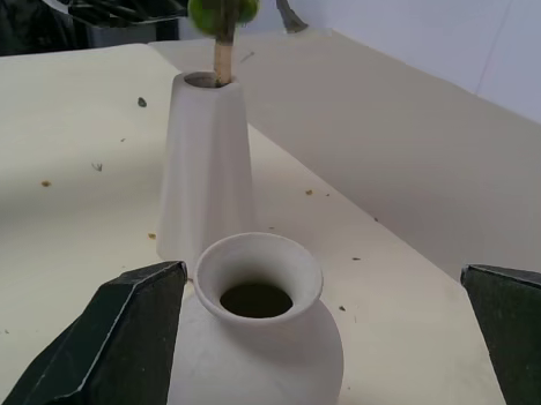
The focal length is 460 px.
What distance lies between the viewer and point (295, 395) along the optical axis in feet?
0.533

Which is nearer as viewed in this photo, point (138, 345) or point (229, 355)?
point (138, 345)

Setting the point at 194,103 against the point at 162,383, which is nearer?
the point at 162,383

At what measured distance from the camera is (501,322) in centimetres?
8.4

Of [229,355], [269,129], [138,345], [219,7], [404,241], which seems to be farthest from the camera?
[269,129]

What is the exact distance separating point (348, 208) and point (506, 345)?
363 millimetres

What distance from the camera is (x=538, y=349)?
0.238 ft

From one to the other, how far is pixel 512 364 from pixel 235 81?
25.6cm

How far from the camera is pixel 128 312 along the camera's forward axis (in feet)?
0.231

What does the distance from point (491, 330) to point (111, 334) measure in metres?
0.071

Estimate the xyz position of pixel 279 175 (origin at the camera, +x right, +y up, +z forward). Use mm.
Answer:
(10, 27, 479)

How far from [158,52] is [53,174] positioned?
0.408 metres

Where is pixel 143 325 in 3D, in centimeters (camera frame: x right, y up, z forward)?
(-2.1, -2.1, 7.6)

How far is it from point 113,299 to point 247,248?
11.1 cm

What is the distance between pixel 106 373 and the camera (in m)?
0.062

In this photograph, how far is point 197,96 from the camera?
0.281m

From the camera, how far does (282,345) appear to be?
0.160m

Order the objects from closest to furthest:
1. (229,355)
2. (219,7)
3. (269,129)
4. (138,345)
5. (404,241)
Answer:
(138,345)
(229,355)
(219,7)
(404,241)
(269,129)

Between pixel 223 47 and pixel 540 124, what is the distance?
55.8 centimetres

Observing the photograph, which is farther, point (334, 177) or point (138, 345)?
point (334, 177)

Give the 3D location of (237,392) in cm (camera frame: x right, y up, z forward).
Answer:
(-1.2, -6.8, 15.8)

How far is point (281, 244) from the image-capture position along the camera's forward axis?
0.179m

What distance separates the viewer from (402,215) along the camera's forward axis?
1.433 ft
